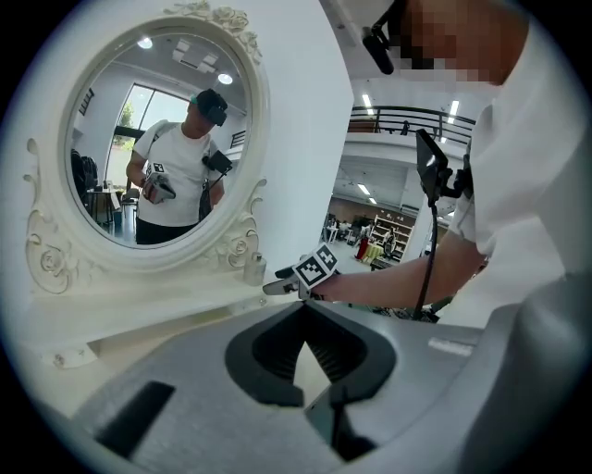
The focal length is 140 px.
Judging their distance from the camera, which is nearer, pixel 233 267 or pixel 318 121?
pixel 233 267

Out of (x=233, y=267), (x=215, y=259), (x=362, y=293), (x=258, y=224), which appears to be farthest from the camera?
(x=258, y=224)

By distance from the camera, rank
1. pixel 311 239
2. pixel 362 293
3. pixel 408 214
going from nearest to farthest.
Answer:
pixel 362 293 → pixel 311 239 → pixel 408 214

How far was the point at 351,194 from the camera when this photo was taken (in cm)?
464.2

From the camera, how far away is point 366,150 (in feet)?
7.763

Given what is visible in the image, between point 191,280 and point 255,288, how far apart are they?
19.1 cm

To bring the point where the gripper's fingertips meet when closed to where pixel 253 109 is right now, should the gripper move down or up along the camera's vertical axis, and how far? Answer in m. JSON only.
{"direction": "up", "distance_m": 0.431}

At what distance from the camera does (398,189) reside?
362.2 cm

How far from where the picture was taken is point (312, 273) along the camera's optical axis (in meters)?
0.295

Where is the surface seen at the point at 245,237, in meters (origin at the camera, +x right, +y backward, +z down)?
(-0.178, -0.456, 0.004)

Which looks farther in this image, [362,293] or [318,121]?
[318,121]

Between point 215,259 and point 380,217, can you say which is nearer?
point 215,259

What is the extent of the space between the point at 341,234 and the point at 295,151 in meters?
4.920

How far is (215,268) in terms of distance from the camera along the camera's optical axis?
1.296 ft

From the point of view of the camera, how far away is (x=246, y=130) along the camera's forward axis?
1.139 ft

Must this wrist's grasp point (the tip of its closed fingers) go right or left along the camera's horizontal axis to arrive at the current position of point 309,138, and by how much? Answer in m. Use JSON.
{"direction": "right", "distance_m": 0.044}

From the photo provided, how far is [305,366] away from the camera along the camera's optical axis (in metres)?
0.280

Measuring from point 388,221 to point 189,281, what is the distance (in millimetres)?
5651

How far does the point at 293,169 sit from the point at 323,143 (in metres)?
0.285

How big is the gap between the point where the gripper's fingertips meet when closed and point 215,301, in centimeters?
31.2

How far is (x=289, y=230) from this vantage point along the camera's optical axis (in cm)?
66.7

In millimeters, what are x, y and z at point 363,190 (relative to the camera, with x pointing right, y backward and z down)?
(2242, -4370, -1568)

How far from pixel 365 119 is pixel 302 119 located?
3254 mm

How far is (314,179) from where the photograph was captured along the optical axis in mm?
709

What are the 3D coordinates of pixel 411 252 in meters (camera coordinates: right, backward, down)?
(1.895, -1.961, 0.270)

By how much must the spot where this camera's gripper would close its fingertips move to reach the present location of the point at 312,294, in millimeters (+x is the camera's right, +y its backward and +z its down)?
(26, -206, 86)

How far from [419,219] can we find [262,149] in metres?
2.596
